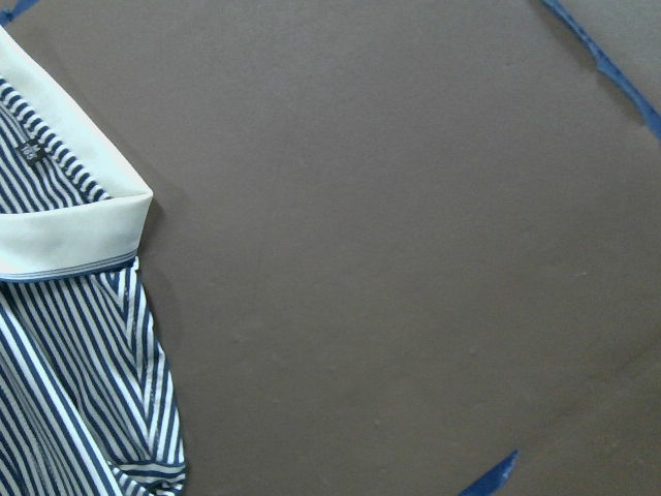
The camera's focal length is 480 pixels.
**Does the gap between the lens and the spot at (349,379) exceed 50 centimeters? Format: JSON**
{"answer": false}

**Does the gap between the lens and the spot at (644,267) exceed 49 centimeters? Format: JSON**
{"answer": false}

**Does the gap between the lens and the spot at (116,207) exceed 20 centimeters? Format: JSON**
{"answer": true}

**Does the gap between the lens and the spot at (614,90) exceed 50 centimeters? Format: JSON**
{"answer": false}

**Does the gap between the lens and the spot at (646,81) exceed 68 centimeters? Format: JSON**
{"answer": false}

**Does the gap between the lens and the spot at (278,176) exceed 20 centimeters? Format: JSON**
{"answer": true}

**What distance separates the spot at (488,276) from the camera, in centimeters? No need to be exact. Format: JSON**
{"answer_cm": 27}

